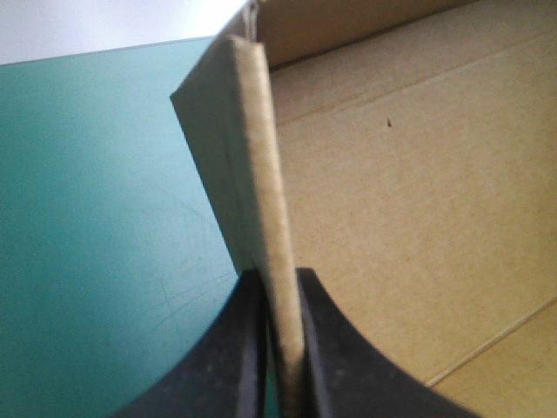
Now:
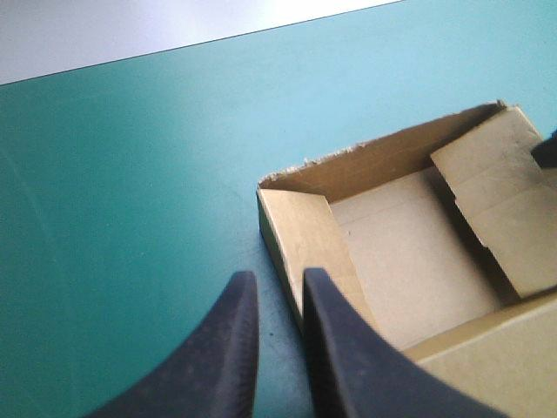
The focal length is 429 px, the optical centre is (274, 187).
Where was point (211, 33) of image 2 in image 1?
[140, 37]
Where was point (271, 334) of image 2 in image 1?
hidden
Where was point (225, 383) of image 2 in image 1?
on the gripper
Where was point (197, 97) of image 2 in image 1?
[126, 108]
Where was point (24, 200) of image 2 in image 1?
out of view
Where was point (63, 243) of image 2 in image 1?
out of view
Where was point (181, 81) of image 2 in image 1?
[106, 89]
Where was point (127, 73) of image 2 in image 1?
[38, 78]
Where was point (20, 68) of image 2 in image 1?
out of view
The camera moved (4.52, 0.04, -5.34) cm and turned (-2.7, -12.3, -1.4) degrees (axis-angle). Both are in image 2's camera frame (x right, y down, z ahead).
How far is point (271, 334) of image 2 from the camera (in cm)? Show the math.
Match in image 1: hidden, so can't triangulate
Depth ≈ 44.6 cm
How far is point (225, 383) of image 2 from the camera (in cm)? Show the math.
Match in image 1: it moves with the camera, so can't triangulate
Depth ≈ 6.7 cm
